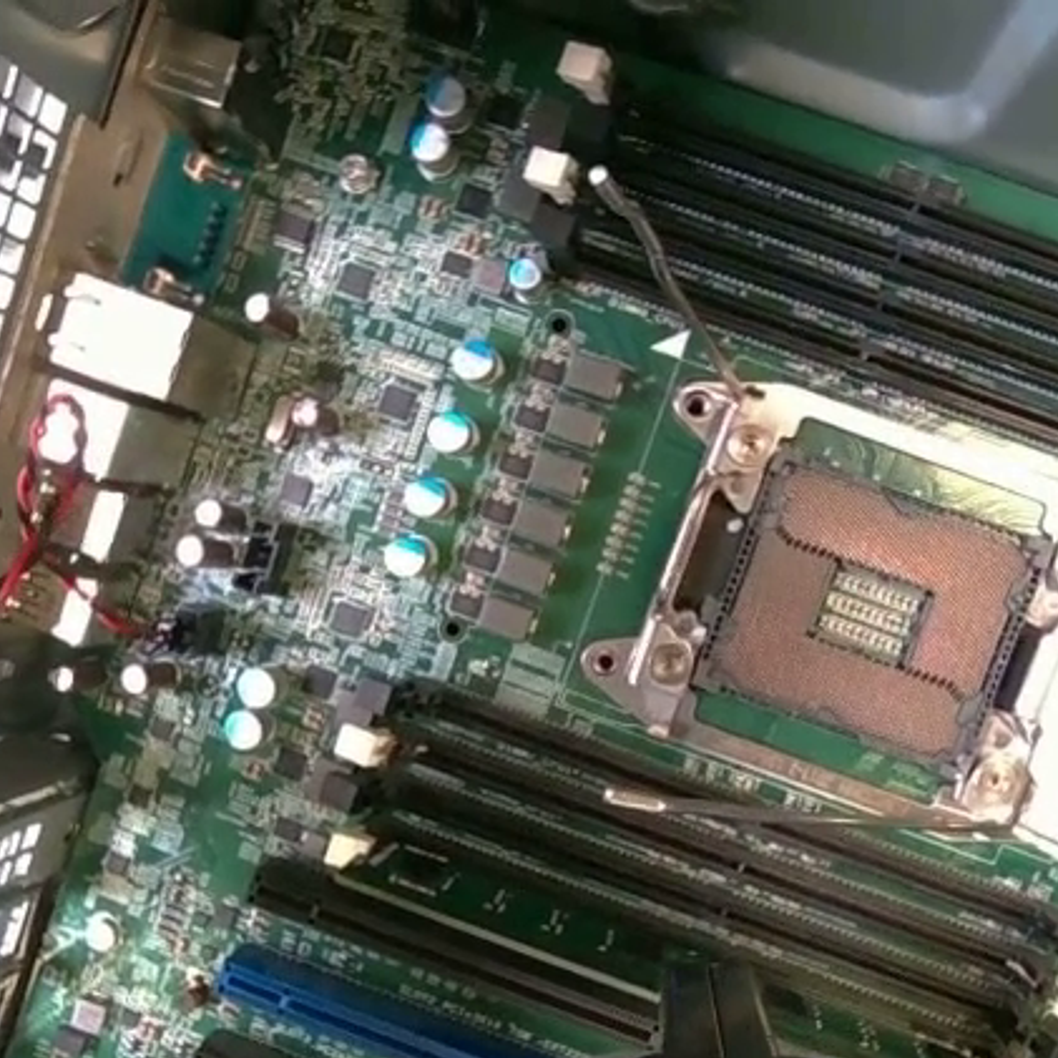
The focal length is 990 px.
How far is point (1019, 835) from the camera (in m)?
0.19
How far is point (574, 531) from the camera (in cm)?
20.6
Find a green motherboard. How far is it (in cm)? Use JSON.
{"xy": [400, 428], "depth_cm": 20.6}
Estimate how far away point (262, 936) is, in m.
0.21
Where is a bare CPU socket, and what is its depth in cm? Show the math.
Location: (868, 604)
Edge pixels: (813, 790), (938, 435)
Span in the image = sqrt((938 - 813)^2 + (790 - 435)^2) = 376 px
True span ≈ 7.7 cm
Distance = focal length * true span / span in the image = 990 * 7.7 / 376 = 20.3 cm
